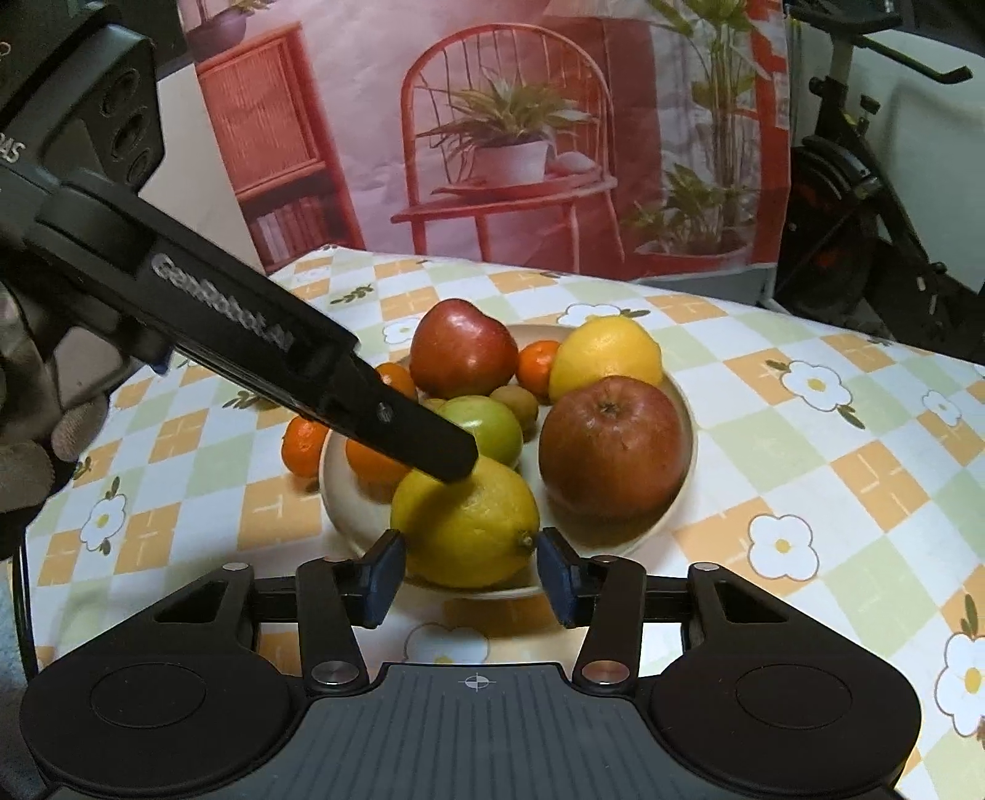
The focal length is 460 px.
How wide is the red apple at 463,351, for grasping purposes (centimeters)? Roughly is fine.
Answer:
6
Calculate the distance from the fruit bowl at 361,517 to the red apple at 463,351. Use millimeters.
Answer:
102
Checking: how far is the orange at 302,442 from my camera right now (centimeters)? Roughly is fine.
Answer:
25
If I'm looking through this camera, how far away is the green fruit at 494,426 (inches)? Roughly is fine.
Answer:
8
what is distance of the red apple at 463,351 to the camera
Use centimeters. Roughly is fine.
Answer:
24
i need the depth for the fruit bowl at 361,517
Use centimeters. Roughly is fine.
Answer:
22
